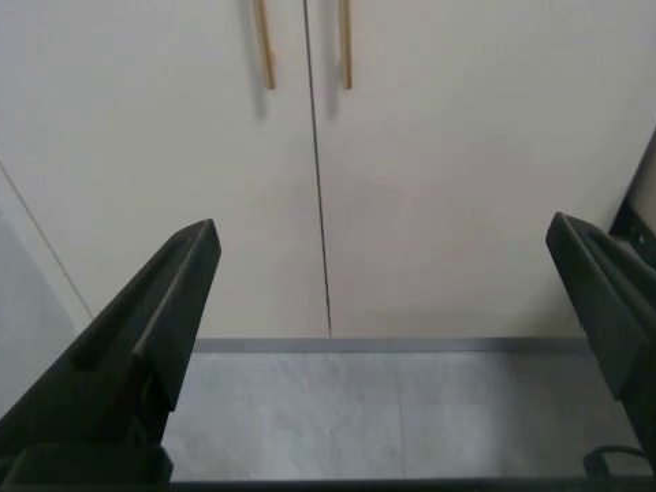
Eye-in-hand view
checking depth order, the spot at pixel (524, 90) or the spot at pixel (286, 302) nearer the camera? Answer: It's the spot at pixel (524, 90).
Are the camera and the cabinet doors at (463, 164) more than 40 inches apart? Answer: Nope.
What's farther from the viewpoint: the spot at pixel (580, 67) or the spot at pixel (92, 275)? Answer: Looks like the spot at pixel (92, 275).
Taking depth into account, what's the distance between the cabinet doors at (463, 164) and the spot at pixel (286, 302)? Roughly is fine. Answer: approx 13 inches
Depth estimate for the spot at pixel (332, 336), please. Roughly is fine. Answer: Estimated at 29 inches.
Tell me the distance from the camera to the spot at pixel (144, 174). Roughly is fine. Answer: It's about 21 inches away.
